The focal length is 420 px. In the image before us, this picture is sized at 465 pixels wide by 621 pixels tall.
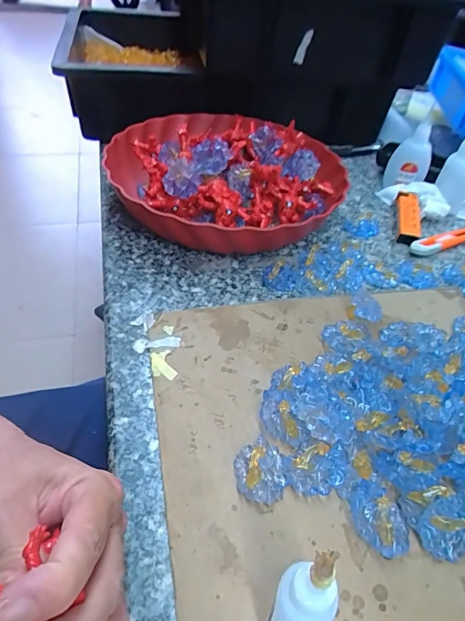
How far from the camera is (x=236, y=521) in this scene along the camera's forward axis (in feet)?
0.753

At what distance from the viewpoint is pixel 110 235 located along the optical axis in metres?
0.411

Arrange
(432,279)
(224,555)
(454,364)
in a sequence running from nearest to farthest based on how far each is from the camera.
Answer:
(224,555)
(454,364)
(432,279)

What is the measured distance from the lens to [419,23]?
43.6cm

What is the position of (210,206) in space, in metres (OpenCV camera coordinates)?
(-0.021, -0.095, 0.387)

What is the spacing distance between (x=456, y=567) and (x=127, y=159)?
44.7 centimetres

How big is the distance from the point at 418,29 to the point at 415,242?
219mm

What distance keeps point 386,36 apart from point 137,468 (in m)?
0.477

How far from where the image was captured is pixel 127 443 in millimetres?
260

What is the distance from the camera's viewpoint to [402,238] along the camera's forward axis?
0.444 m

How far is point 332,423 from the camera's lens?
0.260 meters

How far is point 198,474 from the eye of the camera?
24.5 centimetres

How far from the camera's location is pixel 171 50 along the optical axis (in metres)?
0.718

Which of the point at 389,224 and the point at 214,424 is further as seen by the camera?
the point at 389,224

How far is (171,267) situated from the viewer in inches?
15.19

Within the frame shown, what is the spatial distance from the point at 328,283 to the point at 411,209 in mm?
175

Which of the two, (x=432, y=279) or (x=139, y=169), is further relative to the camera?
(x=139, y=169)

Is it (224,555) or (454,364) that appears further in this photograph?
(454,364)

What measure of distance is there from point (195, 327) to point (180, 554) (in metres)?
0.159

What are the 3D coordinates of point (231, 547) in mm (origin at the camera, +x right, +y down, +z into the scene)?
(-1, 126, 220)

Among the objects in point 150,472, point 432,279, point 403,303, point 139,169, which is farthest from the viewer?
point 139,169

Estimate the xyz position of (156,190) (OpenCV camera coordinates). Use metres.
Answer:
(-0.071, -0.113, 0.398)

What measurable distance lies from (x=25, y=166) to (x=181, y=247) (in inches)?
81.61
